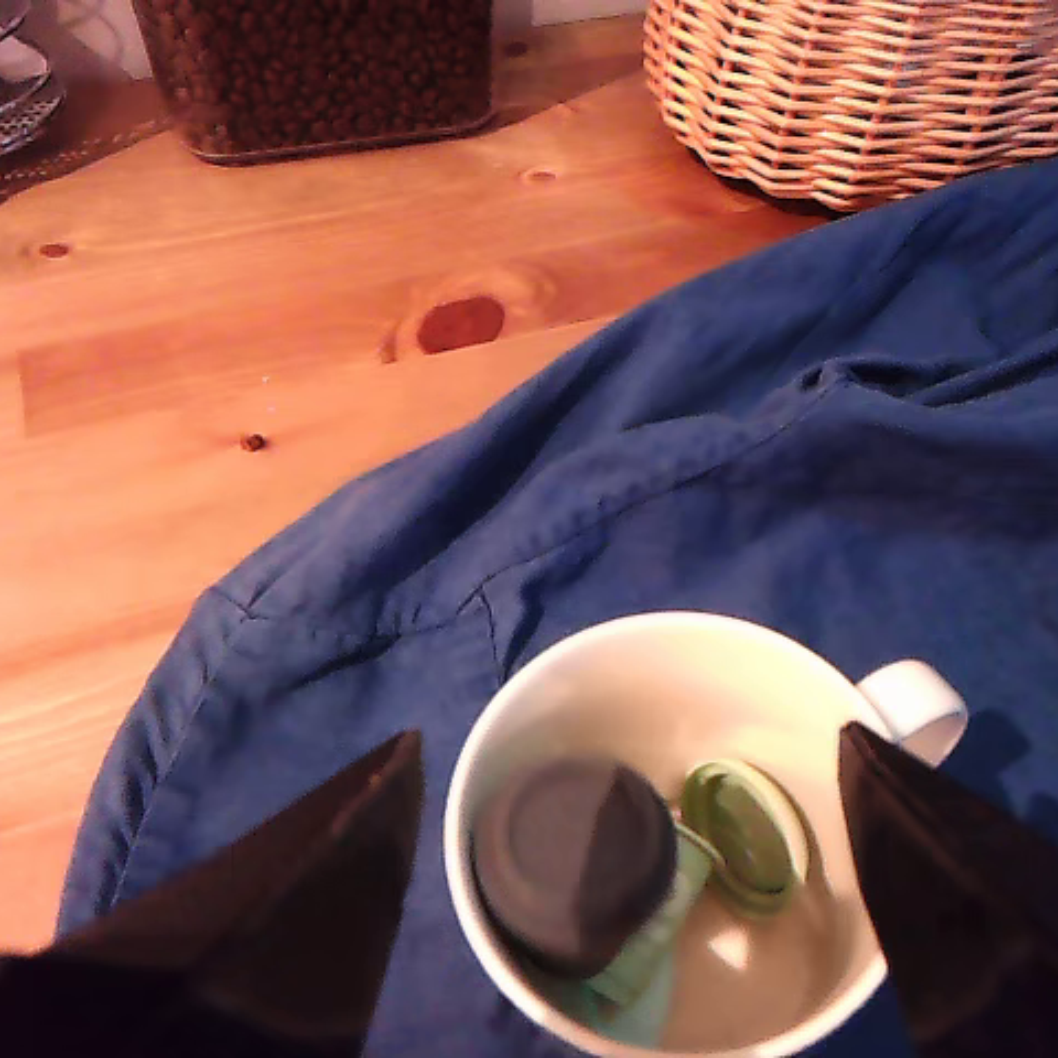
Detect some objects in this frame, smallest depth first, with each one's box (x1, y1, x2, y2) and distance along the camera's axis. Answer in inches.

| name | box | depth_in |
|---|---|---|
| black round cap | [472, 758, 677, 979] | 7.0 |
| white mug | [443, 613, 968, 1058] | 8.0 |
| coffee bean container | [132, 0, 494, 163] | 16.3 |

